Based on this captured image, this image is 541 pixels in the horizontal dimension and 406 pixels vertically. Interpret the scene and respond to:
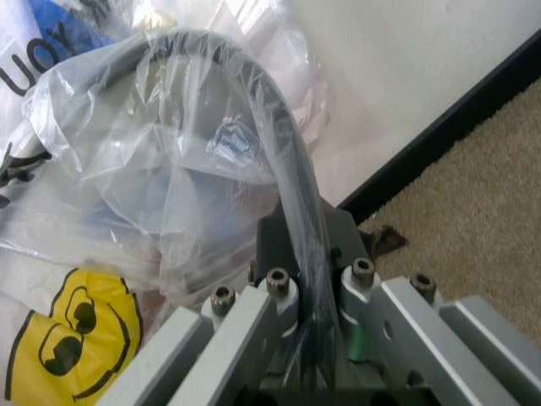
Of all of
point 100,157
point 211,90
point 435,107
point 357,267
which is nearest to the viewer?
point 357,267

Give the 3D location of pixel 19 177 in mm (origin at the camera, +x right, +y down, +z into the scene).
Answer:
(-154, -13, 169)

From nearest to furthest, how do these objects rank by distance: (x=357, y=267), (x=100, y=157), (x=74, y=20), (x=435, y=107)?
(x=357, y=267) < (x=100, y=157) < (x=74, y=20) < (x=435, y=107)

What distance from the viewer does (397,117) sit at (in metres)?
0.377

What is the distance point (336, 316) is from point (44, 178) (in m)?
0.184

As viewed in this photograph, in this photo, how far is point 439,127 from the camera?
383 mm

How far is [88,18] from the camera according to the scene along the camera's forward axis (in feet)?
1.057

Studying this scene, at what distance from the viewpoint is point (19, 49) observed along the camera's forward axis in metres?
0.295

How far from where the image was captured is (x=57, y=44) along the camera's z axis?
30.9 centimetres

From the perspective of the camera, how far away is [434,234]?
390 mm

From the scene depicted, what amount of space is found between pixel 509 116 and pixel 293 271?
1.507 ft

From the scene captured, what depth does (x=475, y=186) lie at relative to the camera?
380 mm

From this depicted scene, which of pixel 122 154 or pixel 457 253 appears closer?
pixel 122 154

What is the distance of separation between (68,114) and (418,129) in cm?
39.9

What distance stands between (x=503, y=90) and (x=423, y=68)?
0.385 ft

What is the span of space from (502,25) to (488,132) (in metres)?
0.119

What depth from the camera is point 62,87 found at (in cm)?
14.6

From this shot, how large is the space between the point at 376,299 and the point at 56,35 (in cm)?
39.1

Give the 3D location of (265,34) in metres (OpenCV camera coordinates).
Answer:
(-0.001, -0.125, 0.268)

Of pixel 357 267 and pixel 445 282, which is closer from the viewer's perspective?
pixel 357 267

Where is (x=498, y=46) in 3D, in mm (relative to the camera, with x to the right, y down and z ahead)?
(284, -146, 334)

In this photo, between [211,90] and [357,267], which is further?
[211,90]

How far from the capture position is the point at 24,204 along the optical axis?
171 millimetres
